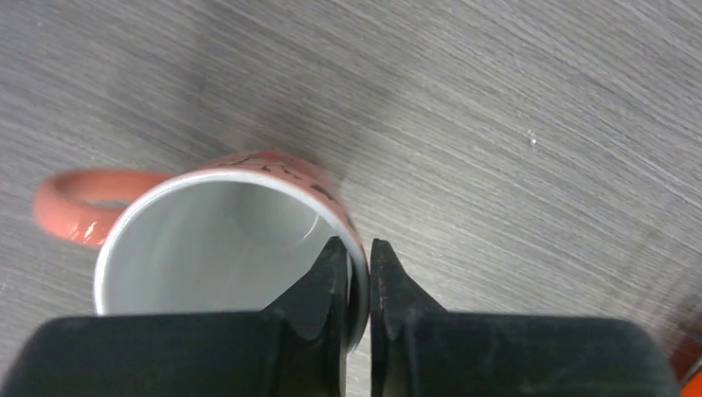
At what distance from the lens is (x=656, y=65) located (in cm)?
20.7

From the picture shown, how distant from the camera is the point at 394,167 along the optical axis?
219 millimetres

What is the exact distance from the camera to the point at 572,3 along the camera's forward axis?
0.637 ft

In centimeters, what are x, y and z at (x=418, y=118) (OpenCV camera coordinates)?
(3.5, -4.1, 21.0)

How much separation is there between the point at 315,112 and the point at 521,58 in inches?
4.24

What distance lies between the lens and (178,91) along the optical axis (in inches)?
7.83

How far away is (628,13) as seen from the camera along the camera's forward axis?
19.7 cm

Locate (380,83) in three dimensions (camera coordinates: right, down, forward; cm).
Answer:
(1.5, -5.7, 20.3)

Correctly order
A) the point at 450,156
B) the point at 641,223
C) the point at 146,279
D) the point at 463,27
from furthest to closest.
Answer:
1. the point at 641,223
2. the point at 450,156
3. the point at 463,27
4. the point at 146,279

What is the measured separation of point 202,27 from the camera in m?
0.190

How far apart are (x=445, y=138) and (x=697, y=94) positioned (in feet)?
0.463

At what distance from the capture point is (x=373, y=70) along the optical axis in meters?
0.201

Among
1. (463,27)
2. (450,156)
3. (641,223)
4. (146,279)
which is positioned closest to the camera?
(146,279)

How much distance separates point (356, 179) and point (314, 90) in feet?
0.168

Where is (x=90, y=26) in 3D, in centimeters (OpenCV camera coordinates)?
(-11.8, -7.8, 18.7)

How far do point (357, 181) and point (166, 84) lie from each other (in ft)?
0.345

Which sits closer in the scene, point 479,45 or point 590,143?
point 479,45

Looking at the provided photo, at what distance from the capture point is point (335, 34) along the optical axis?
19.4cm

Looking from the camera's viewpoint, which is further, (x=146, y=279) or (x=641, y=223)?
(x=641, y=223)

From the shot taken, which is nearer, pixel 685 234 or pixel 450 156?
pixel 450 156

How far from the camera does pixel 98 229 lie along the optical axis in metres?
0.140

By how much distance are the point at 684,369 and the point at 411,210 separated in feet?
0.787

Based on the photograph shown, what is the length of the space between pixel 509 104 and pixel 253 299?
0.525 ft
